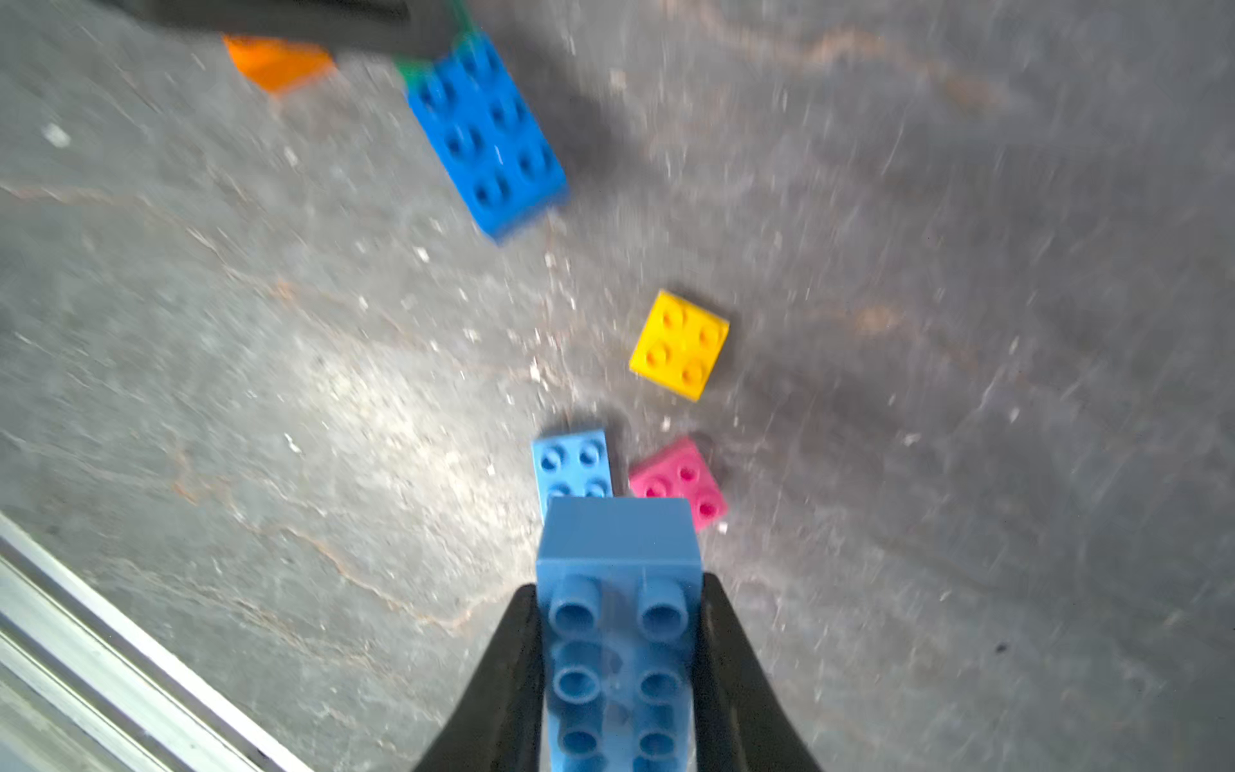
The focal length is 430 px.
### In image terms, which way, left or right, should the gripper shift to go from the bright blue six-stud brick seen at column 465, row 100 over to the yellow brick seen at column 684, row 336?
Right.

### If I'm looking into the lens and want the bright blue six-stud brick seen at column 465, row 100 moved next to the yellow brick seen at column 684, row 336, do I move it to my right or left?
Left.

### In OpenGL-style texture coordinates with v = 0 at the bottom of the image, which has the greater v, the pink brick seen at column 675, row 475 or the bright blue six-stud brick seen at column 465, row 100?
The bright blue six-stud brick.

